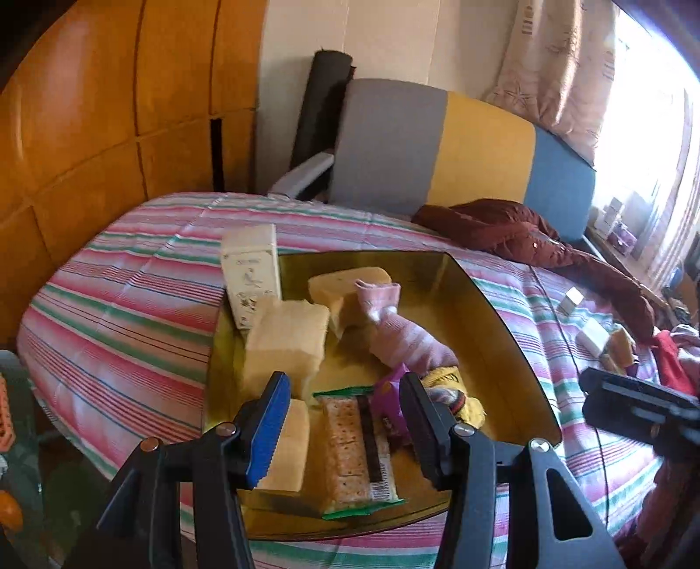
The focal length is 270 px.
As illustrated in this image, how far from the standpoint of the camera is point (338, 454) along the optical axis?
174 mm

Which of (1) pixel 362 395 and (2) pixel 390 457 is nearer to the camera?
(2) pixel 390 457

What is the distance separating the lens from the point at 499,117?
27.40 inches

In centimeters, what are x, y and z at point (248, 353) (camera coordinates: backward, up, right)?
(-17.3, -3.2, -6.5)

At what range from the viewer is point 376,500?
15.1cm

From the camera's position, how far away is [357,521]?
15.2cm

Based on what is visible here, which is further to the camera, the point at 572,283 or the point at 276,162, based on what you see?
the point at 276,162

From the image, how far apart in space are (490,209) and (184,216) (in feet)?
2.184

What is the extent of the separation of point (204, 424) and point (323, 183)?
1038 mm

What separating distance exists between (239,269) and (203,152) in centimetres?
93.3

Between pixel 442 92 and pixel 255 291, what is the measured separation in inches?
39.66

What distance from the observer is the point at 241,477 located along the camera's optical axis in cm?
6.2

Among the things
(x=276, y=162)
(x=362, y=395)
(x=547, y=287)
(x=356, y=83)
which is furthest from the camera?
(x=276, y=162)

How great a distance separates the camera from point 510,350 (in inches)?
9.17

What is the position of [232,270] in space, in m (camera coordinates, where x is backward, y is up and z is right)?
(-0.229, 0.032, -0.101)

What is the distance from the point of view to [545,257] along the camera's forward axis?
437 millimetres

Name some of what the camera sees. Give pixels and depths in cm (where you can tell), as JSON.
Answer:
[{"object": "sponge", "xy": [621, 346]}, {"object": "cracker pack", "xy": [355, 451], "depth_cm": 17.6}, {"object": "white box", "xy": [252, 271], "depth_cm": 23.4}, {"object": "gold tray", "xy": [495, 315], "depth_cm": 25.5}, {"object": "purple packet", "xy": [387, 396], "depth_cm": 18.6}, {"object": "yellow sock", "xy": [472, 412], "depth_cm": 17.8}]

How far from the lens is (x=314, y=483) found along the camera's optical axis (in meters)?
0.169
